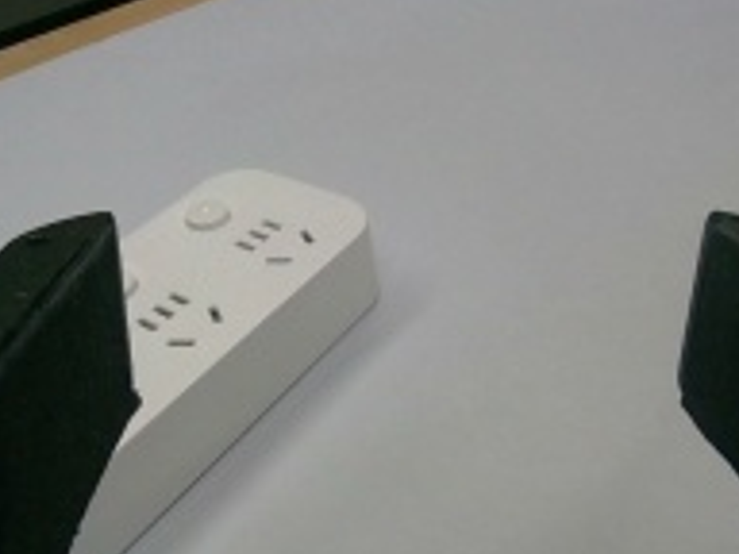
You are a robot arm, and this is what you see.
Prompt: In this picture, how far from the camera is the power strip seen at (236, 294)? A rough figure will do.
Response: It's 25 centimetres away.

Prompt: Pixel (363, 228) is how far from the camera? A rough figure will do.
Response: Estimated at 27 centimetres.

Prompt: Find the distance between pixel (629, 317) and pixel (363, 228). A rough figure will do.
Response: Looks like 9 centimetres.

Prompt: Compared to pixel (729, 248), how much farther from the lens is pixel (436, 255)? A rough figure will do.
Response: Close to 20 centimetres.

Prompt: How far from the camera would you say pixel (263, 521) is? A rough figure will do.
Response: Roughly 22 centimetres.

